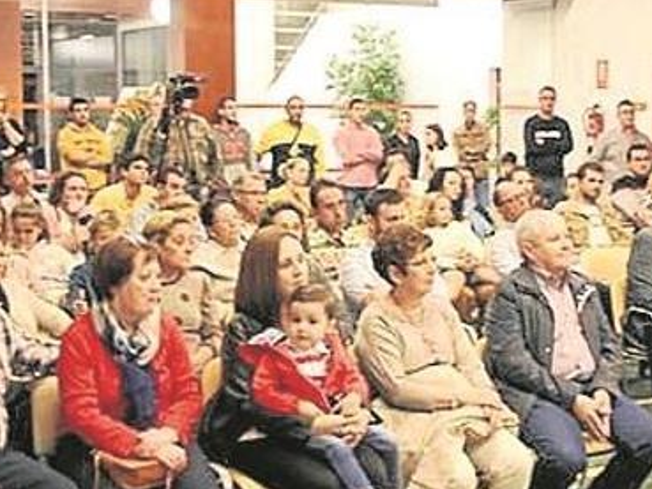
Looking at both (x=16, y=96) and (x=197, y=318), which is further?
(x=16, y=96)

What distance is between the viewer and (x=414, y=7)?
14.5 m

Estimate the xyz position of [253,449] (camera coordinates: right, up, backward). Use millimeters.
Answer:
(-207, -586, -3914)

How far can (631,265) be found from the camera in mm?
5907

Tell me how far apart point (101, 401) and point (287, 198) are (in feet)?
9.59

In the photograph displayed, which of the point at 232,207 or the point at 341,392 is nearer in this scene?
the point at 341,392

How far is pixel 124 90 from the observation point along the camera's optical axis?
12.6 m

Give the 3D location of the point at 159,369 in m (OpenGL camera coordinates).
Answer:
(-0.46, -0.35, -3.79)

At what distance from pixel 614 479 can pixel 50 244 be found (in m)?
2.88

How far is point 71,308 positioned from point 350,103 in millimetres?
6312

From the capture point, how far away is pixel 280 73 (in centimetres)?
1645

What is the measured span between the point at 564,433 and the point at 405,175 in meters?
6.43

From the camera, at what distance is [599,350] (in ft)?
15.2

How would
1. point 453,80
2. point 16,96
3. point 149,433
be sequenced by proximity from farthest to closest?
point 453,80 → point 16,96 → point 149,433

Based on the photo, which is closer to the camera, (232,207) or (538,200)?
(232,207)

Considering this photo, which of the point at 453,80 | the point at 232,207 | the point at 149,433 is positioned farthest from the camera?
the point at 453,80

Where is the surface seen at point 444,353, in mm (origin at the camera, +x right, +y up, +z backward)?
(370, -342, -4263)

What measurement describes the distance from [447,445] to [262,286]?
72 centimetres

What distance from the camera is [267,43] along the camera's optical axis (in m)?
15.8

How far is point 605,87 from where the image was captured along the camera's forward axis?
1281 centimetres

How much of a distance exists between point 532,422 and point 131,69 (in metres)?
8.92

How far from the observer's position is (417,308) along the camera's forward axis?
427 centimetres

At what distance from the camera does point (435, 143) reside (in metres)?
12.9
